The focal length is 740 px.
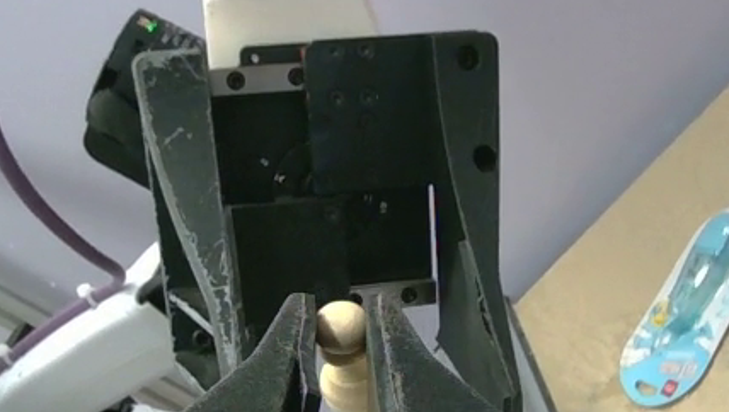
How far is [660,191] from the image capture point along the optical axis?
25.79 inches

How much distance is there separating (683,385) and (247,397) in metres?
0.49

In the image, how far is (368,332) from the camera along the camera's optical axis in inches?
4.88

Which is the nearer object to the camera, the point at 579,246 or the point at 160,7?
the point at 160,7

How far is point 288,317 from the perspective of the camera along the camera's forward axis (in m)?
0.13

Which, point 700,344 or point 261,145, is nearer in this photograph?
point 261,145

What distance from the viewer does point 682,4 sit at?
0.65 m

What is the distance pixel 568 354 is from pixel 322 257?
1.464 feet

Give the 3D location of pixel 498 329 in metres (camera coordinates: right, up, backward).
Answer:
(0.034, -0.032, -0.190)

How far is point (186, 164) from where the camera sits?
8.31 inches

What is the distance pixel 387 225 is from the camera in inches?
9.90

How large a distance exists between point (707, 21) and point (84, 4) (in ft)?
1.77

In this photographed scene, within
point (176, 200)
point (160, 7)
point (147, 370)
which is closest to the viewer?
point (176, 200)

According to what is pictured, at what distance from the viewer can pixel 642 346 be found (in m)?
0.56

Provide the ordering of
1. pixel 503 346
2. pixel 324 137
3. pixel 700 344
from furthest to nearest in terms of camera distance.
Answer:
pixel 700 344
pixel 324 137
pixel 503 346

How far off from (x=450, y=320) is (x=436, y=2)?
0.48m

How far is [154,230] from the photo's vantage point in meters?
0.73

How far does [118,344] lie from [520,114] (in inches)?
16.97

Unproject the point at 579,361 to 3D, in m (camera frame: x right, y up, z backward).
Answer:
(0.179, -0.130, -0.614)

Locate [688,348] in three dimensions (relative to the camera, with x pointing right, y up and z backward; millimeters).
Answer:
(229, -101, -522)

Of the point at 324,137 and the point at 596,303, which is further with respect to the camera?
the point at 596,303

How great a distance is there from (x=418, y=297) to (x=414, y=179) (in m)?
0.04

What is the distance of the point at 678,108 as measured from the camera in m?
0.69
